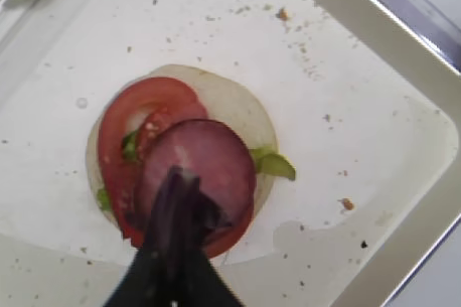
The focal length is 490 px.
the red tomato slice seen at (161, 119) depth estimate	23.4cm
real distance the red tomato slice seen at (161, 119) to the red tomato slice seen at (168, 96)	1.1cm
